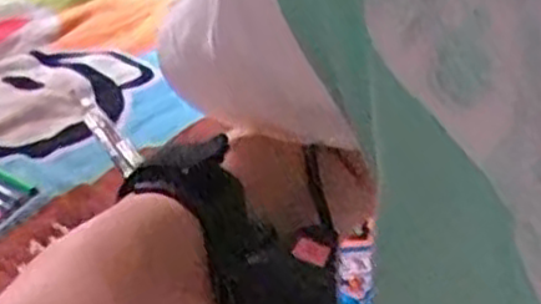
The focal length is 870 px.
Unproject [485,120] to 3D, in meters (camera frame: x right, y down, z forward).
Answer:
(0.067, -0.010, 0.280)

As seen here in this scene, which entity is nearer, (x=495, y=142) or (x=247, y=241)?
(x=495, y=142)

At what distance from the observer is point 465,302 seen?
30.5 cm

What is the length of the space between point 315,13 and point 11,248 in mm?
630

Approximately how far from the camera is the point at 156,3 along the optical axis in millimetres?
1411

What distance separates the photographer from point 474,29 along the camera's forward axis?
272mm

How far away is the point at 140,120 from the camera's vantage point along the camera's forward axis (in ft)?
3.610

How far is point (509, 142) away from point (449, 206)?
35 millimetres

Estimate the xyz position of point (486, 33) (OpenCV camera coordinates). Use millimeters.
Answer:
(65, -36, 270)

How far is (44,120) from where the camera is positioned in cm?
108.6

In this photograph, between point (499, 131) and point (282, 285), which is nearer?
point (499, 131)

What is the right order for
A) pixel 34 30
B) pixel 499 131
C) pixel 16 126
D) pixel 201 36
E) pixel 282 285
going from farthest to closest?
pixel 34 30 → pixel 16 126 → pixel 201 36 → pixel 282 285 → pixel 499 131

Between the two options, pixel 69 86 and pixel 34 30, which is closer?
pixel 69 86

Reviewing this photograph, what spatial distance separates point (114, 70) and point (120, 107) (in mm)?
119

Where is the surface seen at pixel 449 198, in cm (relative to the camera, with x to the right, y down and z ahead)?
(6.0, 1.6, 29.8)

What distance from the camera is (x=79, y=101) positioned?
1125 millimetres

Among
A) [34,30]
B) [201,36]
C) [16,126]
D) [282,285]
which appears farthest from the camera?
[34,30]

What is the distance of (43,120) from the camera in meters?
1.085

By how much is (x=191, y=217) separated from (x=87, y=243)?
4.9cm

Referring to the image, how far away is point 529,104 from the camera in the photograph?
261 millimetres

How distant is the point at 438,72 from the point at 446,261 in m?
0.066

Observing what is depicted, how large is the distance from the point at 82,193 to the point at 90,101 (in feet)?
0.661

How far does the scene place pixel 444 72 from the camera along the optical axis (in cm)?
28.3
